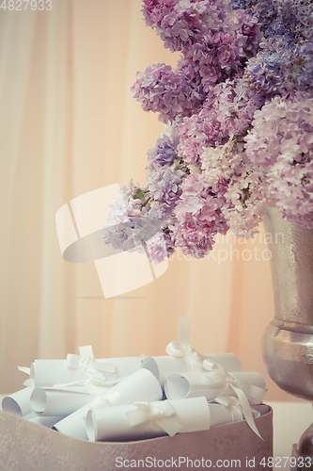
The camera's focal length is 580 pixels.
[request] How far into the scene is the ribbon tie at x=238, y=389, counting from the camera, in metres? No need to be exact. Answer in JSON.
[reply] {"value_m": 0.85}
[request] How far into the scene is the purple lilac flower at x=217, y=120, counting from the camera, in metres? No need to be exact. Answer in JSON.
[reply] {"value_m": 0.81}
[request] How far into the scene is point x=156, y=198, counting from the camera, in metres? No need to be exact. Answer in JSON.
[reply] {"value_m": 0.87}
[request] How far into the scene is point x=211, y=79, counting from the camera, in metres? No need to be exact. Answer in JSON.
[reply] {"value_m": 0.86}
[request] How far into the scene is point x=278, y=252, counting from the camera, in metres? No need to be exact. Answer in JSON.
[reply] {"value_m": 0.86}
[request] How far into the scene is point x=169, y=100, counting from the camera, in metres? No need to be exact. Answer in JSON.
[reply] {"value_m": 0.87}
